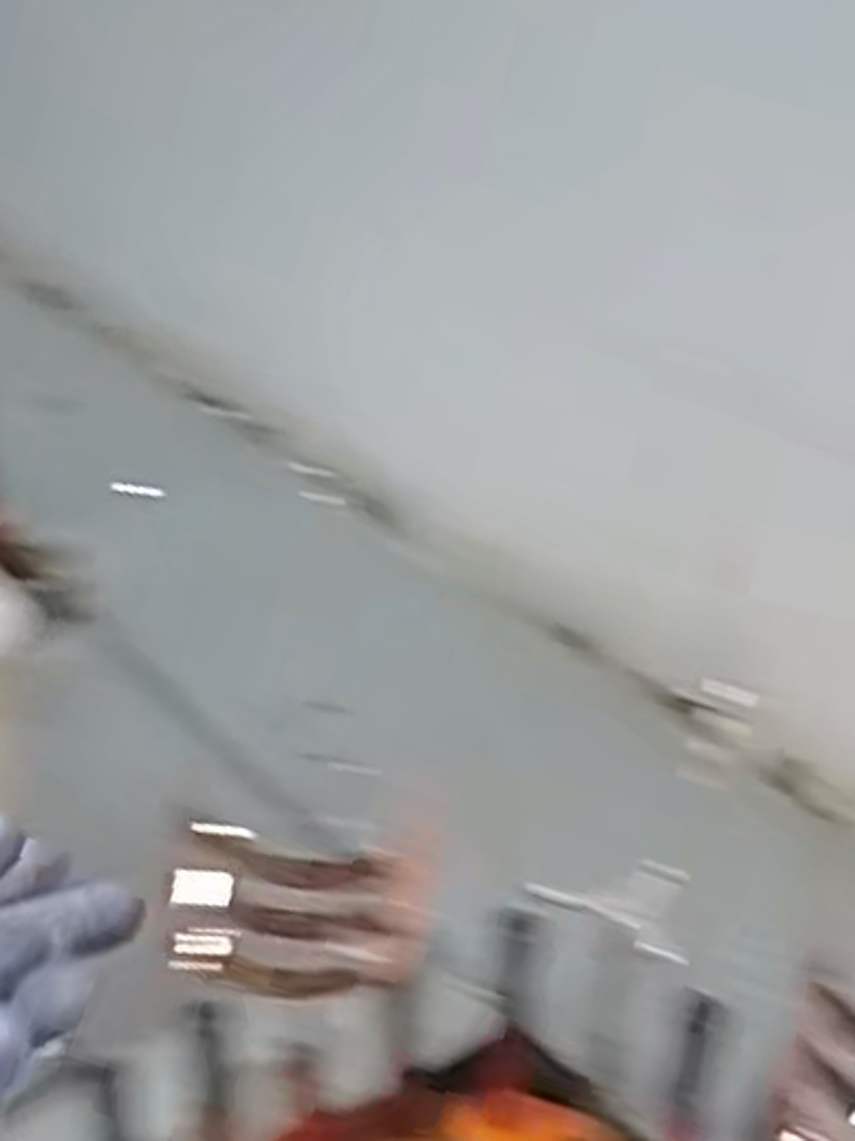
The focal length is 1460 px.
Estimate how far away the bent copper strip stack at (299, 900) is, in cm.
67.0
